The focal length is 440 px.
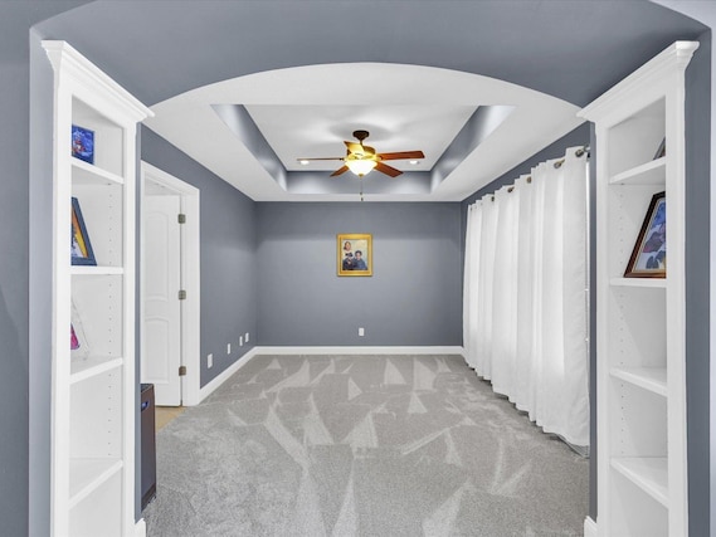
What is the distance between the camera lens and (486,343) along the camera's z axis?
4955 mm

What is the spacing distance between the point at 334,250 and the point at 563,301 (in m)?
3.85

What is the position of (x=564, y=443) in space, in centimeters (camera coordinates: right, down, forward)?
(153, 130, 329)

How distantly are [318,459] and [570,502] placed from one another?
1540mm

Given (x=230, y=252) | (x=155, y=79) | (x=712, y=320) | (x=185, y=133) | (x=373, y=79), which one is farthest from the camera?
(x=230, y=252)

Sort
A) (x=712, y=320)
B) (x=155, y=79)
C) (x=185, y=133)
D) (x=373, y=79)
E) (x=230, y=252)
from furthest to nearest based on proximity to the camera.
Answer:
(x=230, y=252), (x=185, y=133), (x=373, y=79), (x=155, y=79), (x=712, y=320)

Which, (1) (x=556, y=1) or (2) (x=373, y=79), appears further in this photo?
(2) (x=373, y=79)

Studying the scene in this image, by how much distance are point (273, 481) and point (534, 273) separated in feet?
8.57

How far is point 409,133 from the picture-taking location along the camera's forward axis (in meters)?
4.36

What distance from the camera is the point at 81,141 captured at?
179cm

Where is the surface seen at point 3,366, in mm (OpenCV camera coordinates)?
(-1128, 312, 1414)

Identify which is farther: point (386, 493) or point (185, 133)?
point (185, 133)

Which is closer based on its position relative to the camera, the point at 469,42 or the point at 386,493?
the point at 469,42

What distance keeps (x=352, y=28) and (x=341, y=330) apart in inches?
213

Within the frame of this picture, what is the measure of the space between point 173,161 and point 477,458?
10.7ft

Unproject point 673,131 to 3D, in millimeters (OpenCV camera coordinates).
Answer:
(1038, -451, 1452)

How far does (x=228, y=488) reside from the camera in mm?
2611

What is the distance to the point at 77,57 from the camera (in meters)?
1.47

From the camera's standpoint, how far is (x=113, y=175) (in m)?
1.76

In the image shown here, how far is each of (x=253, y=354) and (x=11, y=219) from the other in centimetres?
523

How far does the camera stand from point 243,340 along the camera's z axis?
5925mm

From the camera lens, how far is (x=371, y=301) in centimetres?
664

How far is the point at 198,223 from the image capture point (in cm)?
428
